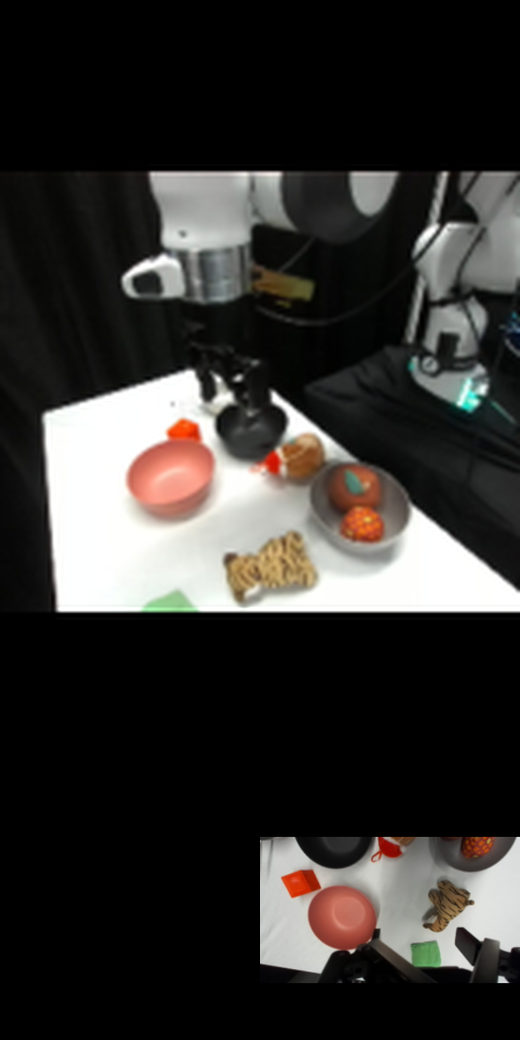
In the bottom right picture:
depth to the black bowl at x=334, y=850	36.6 cm
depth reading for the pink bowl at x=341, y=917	41.3 cm
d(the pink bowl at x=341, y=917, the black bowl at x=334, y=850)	18.4 cm
